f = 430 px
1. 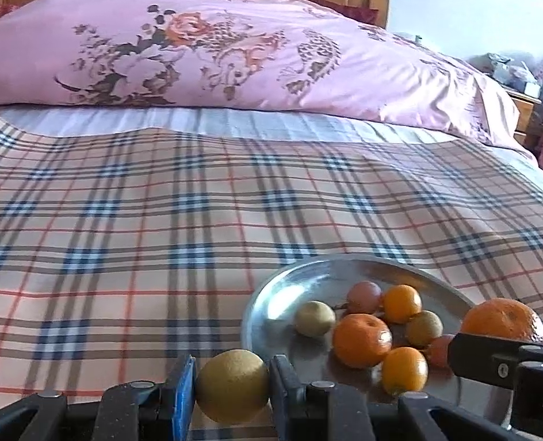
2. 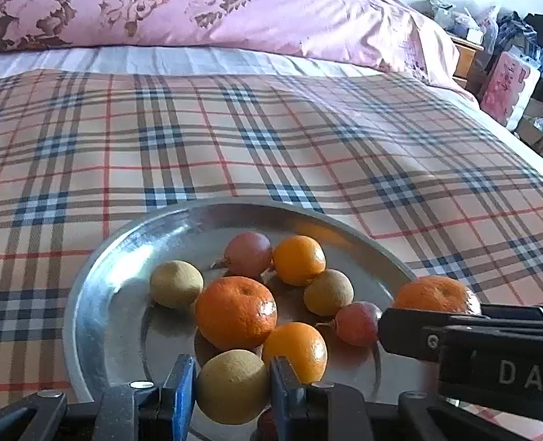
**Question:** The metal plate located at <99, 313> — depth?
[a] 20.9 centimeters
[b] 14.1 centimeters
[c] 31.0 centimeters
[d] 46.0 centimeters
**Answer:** [a] 20.9 centimeters

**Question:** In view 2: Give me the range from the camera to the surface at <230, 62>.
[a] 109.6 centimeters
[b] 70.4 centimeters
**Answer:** [b] 70.4 centimeters

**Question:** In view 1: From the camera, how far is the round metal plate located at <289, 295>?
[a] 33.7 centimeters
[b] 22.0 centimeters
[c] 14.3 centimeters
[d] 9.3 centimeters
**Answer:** [a] 33.7 centimeters

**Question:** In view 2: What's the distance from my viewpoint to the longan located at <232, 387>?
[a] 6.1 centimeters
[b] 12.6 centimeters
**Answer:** [b] 12.6 centimeters

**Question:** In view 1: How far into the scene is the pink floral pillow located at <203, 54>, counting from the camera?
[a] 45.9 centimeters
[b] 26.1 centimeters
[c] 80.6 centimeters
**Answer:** [c] 80.6 centimeters

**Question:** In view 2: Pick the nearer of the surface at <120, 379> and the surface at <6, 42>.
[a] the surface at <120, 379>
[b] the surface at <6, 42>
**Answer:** [a] the surface at <120, 379>

